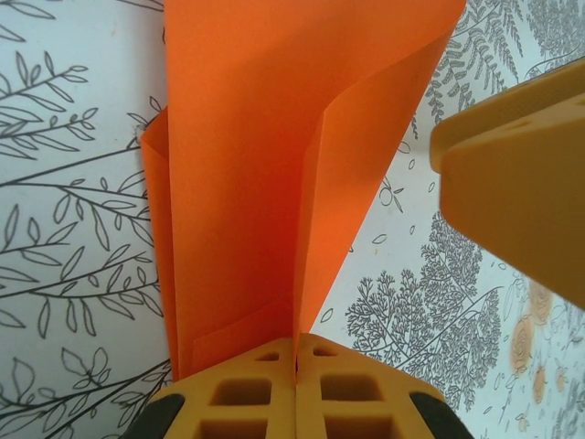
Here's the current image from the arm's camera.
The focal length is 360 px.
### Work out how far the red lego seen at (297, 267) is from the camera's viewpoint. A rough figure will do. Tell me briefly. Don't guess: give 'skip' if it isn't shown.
skip

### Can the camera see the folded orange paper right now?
Yes

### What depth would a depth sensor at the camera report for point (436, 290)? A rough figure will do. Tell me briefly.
Roughly 0.14 m.

